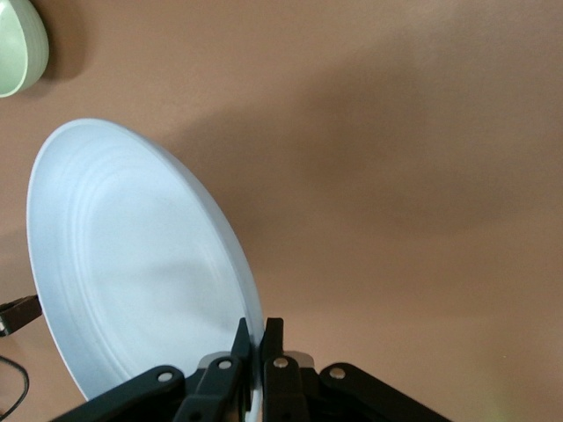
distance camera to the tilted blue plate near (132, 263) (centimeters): 21
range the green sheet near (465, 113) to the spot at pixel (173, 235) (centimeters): Not visible.
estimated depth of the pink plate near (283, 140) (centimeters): Not visible.
